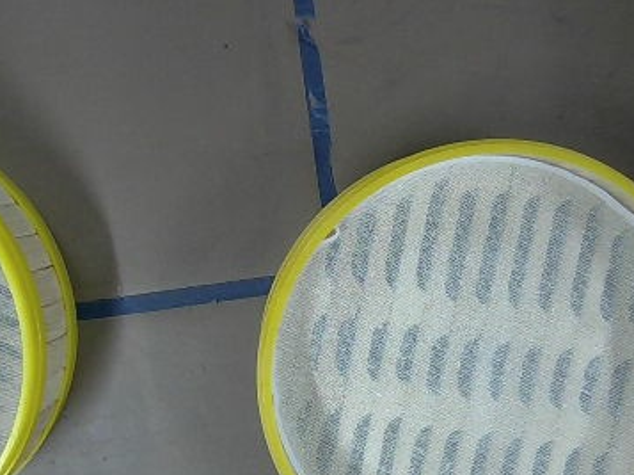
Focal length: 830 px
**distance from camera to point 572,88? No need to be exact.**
0.44 metres.

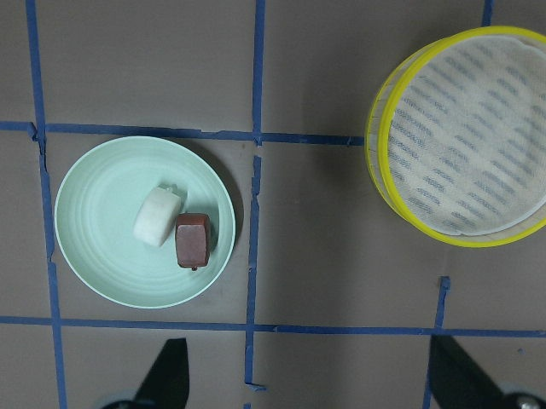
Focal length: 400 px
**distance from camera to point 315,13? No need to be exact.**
0.42 metres.

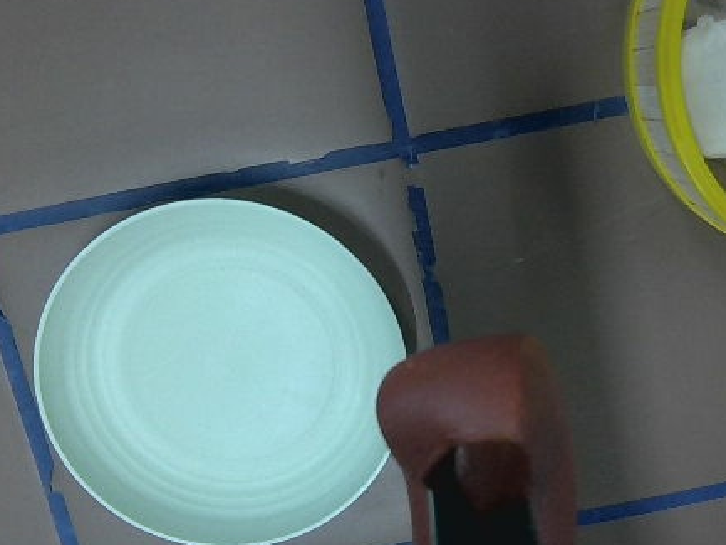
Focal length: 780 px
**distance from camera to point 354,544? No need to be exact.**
0.48 metres.

